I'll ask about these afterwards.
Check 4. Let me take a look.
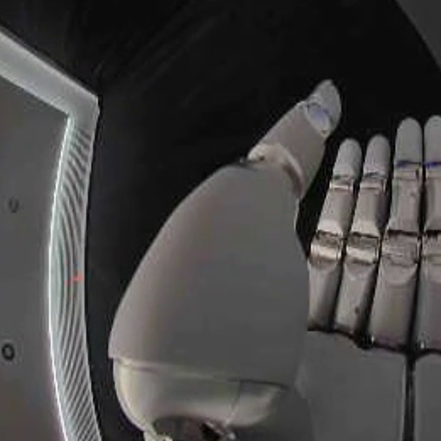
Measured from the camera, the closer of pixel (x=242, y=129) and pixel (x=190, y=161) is pixel (x=242, y=129).
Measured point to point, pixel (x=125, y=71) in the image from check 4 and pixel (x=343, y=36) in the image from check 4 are 145.3 centimeters apart.
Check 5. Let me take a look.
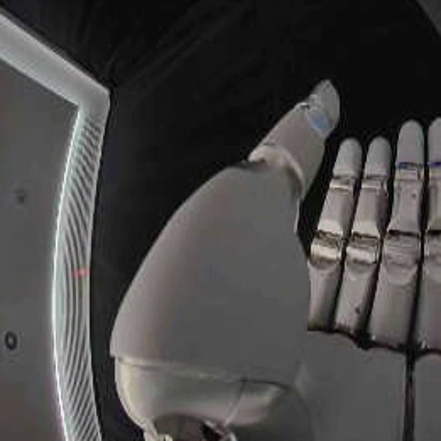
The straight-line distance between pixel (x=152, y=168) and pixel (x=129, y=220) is 28.1 centimeters.
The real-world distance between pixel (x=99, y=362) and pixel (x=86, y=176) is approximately 102.7 centimeters.
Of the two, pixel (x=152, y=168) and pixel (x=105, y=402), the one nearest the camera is pixel (x=152, y=168).
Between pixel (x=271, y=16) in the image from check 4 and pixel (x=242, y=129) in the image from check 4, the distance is 40.9 centimeters.
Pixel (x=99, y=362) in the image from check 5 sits 143.5 centimeters from the camera.
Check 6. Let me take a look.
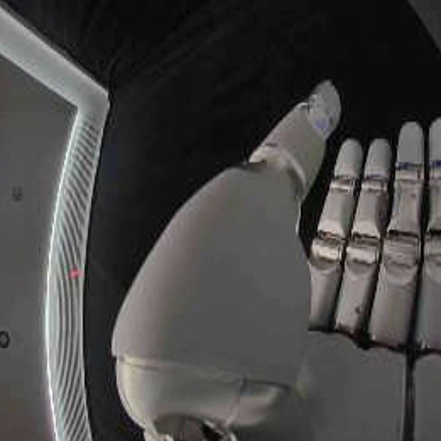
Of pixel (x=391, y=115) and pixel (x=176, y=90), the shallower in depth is pixel (x=391, y=115).
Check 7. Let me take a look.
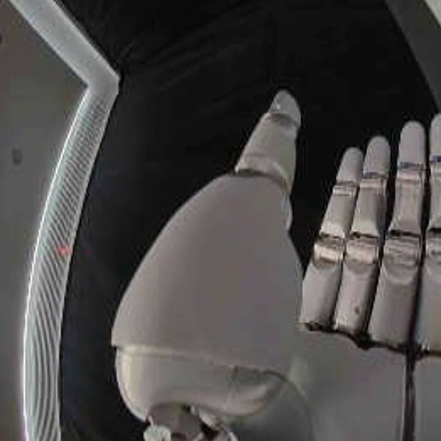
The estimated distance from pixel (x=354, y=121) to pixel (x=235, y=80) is 55.7 centimeters.
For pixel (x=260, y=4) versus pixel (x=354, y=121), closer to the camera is pixel (x=354, y=121).
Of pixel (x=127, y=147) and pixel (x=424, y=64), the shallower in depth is pixel (x=424, y=64).
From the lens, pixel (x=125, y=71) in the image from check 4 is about 148.1 centimeters away.
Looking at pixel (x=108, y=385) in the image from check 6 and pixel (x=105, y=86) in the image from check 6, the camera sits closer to pixel (x=108, y=385) in the image from check 6.
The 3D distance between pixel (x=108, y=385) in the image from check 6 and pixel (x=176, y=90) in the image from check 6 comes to 139.7 centimeters.
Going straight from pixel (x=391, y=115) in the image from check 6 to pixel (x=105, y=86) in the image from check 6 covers 198.8 centimeters.
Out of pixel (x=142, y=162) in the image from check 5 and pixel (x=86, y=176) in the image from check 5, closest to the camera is pixel (x=142, y=162) in the image from check 5.
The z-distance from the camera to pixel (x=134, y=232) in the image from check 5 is 119.9 centimeters.
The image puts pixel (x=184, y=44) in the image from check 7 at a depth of 129.5 centimeters.
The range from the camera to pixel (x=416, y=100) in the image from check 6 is 43.2 centimeters.
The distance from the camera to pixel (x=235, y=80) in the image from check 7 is 96.5 centimeters.
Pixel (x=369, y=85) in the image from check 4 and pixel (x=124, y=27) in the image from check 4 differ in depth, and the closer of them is pixel (x=369, y=85) in the image from check 4.
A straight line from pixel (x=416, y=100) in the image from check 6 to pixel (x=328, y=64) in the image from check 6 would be 29.8 centimeters long.
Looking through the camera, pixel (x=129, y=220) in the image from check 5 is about 124.6 centimeters away.
